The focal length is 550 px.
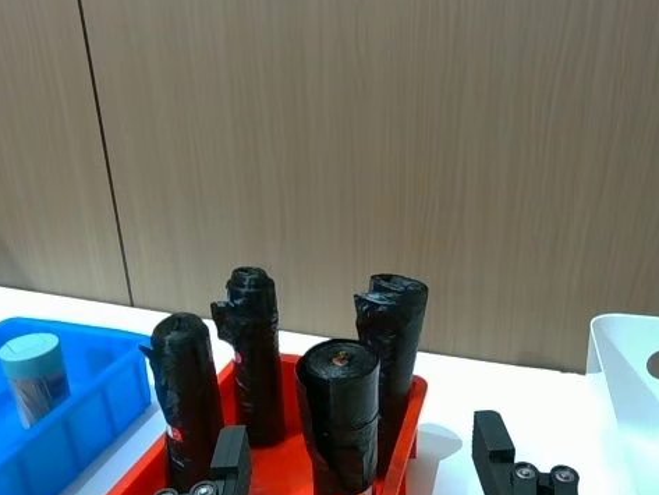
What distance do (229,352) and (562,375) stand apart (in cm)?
38.3

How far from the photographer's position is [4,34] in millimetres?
699

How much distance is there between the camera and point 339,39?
56.3cm

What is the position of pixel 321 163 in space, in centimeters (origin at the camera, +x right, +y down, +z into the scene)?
(-0.9, -9.3, 61.3)

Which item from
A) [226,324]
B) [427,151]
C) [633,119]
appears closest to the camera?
[226,324]

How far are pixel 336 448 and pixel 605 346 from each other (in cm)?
28.8

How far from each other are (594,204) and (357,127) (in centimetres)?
25.2

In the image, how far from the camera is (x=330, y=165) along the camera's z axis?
61.0 cm

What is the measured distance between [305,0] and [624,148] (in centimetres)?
34.4

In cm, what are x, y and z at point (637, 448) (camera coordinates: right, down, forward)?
(27.7, 18.0, 47.5)

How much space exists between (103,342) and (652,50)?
0.585 meters

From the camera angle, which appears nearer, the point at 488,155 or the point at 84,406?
the point at 84,406

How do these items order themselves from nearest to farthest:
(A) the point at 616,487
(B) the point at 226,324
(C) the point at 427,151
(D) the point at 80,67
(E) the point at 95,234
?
(A) the point at 616,487, (B) the point at 226,324, (C) the point at 427,151, (D) the point at 80,67, (E) the point at 95,234

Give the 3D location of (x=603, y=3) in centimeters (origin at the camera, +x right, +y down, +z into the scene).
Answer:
(24.1, -21.4, 47.5)

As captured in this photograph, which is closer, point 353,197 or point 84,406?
point 84,406

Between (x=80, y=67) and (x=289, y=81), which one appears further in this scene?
(x=80, y=67)

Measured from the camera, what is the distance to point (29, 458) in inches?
16.05

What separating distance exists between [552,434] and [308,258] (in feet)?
1.067

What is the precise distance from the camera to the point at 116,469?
474 mm

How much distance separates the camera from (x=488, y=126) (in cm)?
54.1

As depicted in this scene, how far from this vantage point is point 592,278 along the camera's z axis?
55.5 cm

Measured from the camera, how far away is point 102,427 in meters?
0.487

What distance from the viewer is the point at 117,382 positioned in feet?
1.655
